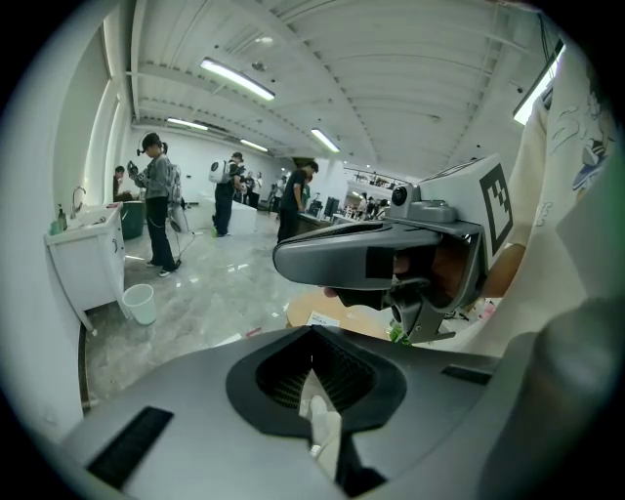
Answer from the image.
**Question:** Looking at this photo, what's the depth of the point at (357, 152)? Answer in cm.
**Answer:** roughly 394 centimetres

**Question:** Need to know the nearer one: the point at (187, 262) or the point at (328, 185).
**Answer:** the point at (187, 262)

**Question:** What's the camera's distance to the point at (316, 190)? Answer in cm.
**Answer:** roughly 531 centimetres

